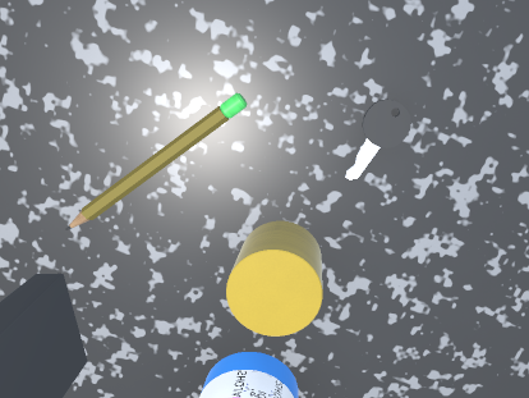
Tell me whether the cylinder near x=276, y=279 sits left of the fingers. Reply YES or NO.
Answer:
YES
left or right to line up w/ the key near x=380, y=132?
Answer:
Confirmed: right.
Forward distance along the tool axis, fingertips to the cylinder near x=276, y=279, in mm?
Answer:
Approximately 78 millimeters.
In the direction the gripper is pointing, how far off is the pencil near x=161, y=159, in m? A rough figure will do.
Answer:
Approx. 0.11 meters.
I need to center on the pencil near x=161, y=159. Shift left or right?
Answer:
For the pencil near x=161, y=159, it's left.
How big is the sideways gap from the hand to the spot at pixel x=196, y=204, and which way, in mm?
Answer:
For the spot at pixel x=196, y=204: 61 millimeters left.
